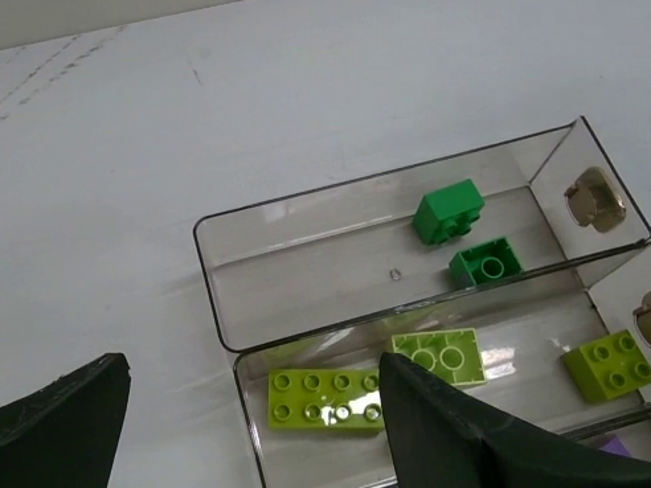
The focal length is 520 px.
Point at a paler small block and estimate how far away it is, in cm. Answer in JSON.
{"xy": [607, 366], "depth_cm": 27.9}
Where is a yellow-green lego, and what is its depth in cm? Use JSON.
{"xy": [449, 353], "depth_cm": 28.3}
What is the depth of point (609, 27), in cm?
38.7
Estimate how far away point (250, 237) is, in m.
0.316
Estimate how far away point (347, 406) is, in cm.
27.2
